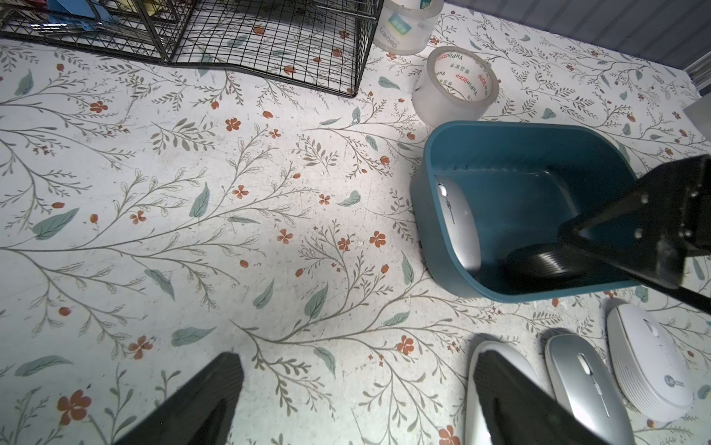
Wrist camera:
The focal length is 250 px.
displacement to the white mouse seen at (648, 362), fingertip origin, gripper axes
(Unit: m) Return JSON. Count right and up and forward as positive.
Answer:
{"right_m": 0.279, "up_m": -0.130, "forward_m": 0.092}
